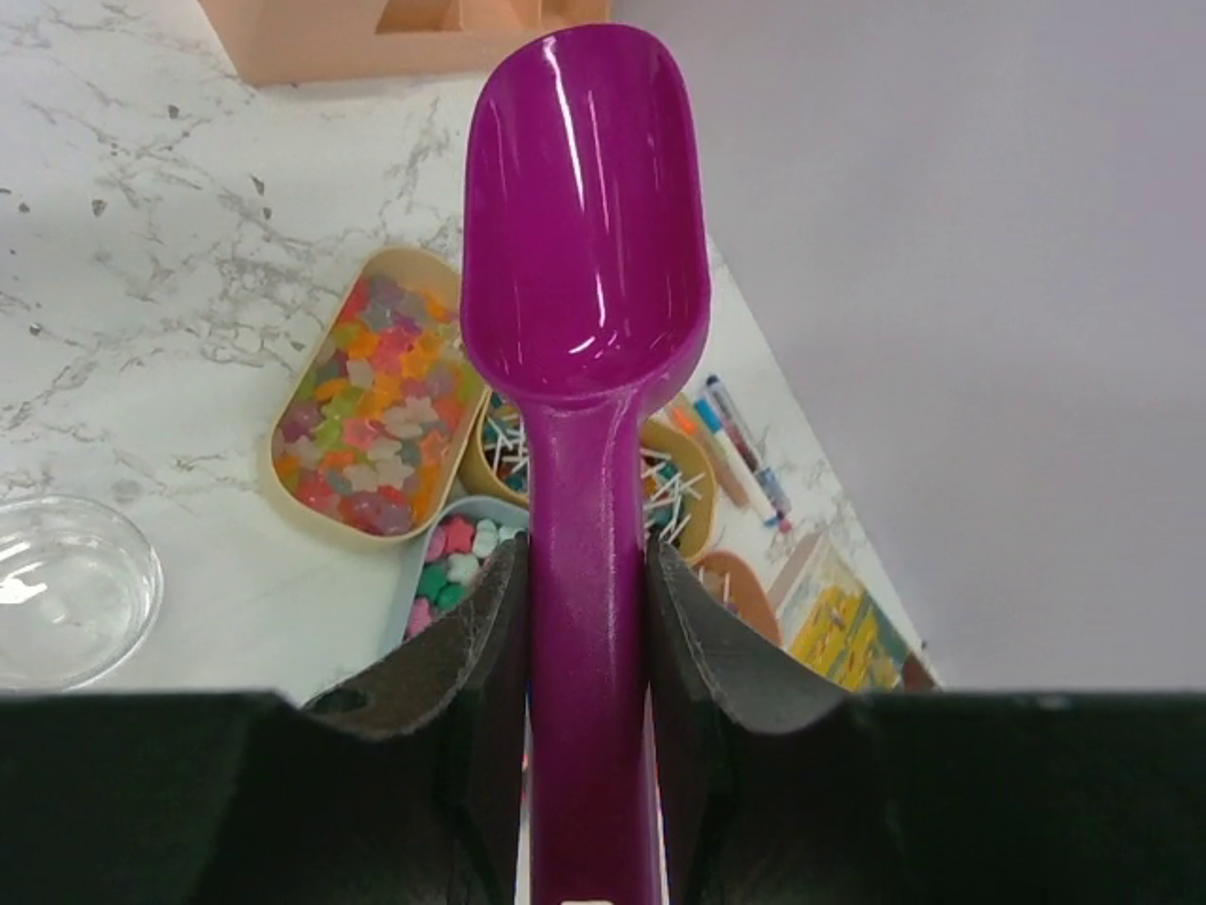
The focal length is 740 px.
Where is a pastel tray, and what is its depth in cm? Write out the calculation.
Pixel: (379, 415)
Opposite edges: (313, 359), (466, 441)
Span in the image = sqrt((466 - 313)^2 + (441 - 359)^2) = 174 px
True span ≈ 10.1 cm
Distance from the camera = focal length * true span / span in the image = 740 * 10.1 / 174 = 43.0 cm
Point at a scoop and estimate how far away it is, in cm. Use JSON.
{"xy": [585, 291], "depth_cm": 17.6}
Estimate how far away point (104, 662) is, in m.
0.348
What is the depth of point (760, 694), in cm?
7.4
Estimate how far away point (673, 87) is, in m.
0.191
